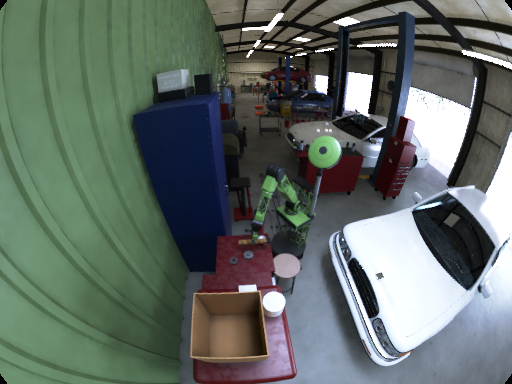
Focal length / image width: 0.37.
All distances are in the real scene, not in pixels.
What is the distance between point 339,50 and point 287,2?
241.7cm

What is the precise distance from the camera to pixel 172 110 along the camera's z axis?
1.20m

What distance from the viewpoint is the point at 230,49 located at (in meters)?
14.20

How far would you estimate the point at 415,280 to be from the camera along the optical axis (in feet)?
4.28

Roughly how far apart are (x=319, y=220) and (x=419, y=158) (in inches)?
180.01

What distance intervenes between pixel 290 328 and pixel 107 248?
203.6 centimetres

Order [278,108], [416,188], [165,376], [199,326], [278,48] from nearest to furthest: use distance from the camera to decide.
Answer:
[199,326]
[165,376]
[416,188]
[278,108]
[278,48]

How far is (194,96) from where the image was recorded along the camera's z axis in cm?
164.4

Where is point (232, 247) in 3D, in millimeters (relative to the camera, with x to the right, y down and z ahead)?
(-235, 554, 1824)

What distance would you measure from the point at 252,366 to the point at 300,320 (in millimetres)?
1576

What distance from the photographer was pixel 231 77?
1817.8cm

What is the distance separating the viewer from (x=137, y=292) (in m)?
1.11

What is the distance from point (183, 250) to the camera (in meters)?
2.12

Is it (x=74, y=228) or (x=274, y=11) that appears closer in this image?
(x=74, y=228)

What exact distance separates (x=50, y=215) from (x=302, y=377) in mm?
2462

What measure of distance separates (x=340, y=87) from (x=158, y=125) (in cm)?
628.2

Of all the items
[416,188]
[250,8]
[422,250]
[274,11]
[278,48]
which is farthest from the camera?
[278,48]

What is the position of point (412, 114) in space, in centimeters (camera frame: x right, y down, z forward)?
(2302.4, -1140.2, 1944.8)

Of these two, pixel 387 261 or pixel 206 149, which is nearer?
pixel 206 149

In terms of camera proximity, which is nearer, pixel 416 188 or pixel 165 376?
pixel 165 376

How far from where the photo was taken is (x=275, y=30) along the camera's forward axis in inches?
316.55

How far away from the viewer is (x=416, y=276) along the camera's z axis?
1333 mm

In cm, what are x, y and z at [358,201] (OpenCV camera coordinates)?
(222.3, 20.6, 369.1)
